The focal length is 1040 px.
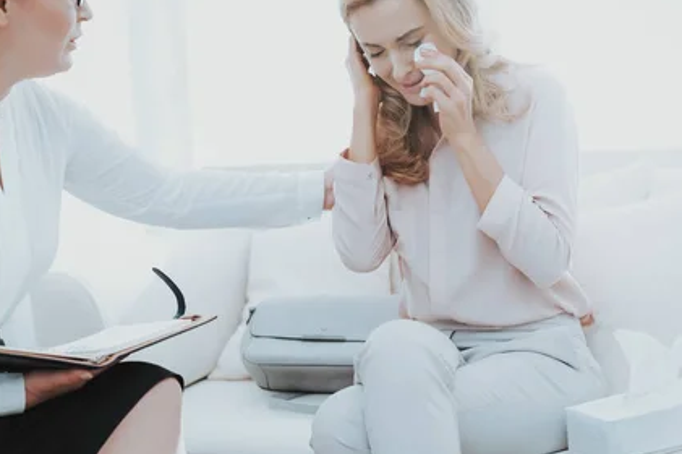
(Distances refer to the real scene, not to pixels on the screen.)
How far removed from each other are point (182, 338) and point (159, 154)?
0.94 meters

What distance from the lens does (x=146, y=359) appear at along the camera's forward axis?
6.85 ft

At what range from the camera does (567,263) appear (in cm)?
169

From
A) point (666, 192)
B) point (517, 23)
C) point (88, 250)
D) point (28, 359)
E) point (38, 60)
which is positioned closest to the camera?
point (28, 359)

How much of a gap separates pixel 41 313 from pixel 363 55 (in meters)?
0.88

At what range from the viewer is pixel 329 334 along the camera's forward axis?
6.59 ft

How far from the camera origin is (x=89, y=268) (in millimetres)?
2610

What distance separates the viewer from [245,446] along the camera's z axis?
5.89 feet

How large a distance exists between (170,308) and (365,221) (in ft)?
2.06

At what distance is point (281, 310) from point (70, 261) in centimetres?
121

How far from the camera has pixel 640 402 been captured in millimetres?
1579

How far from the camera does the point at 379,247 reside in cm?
185

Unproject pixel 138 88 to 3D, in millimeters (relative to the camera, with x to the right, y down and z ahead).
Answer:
(-586, -401, 3013)

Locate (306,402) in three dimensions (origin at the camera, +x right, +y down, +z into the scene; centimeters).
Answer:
(-6, 33, 198)

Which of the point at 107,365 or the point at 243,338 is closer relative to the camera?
the point at 107,365

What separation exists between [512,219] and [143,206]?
28.0 inches

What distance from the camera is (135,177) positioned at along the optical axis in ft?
6.30

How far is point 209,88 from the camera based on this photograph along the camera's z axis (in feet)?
9.53

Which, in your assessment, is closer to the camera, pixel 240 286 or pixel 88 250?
pixel 240 286

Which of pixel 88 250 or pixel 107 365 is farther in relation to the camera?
pixel 88 250

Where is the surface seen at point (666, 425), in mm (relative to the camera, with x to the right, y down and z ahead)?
(489, 298, 1565)

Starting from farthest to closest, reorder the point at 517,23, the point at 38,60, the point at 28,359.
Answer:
the point at 517,23 > the point at 38,60 > the point at 28,359

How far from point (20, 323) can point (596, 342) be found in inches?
40.3
